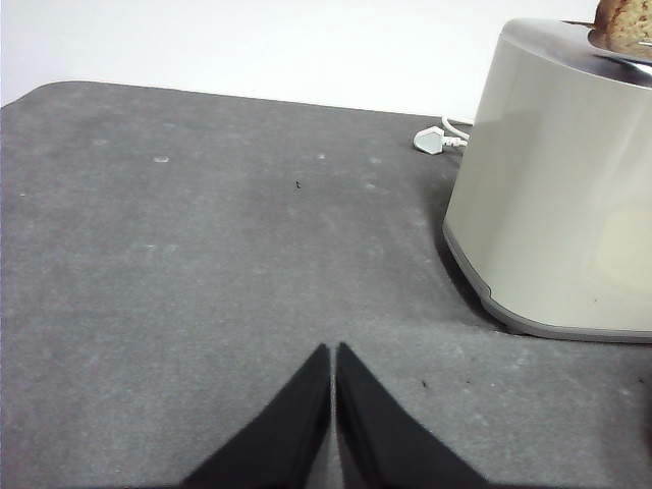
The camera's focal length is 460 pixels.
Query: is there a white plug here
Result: yes
